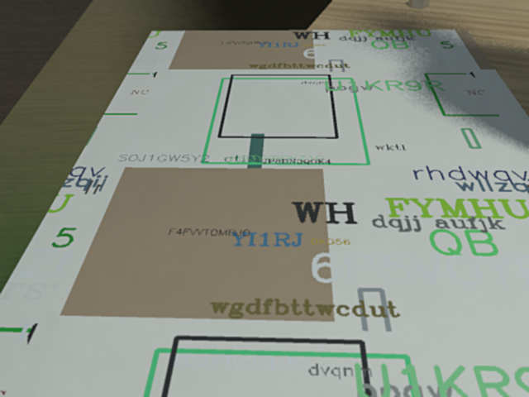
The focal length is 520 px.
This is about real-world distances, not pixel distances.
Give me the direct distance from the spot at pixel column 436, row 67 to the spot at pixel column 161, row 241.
19.7cm

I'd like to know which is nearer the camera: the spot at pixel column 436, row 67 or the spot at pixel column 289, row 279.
the spot at pixel column 289, row 279

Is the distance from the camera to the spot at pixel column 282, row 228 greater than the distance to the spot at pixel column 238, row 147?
no

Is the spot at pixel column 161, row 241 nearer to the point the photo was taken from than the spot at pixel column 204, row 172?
yes

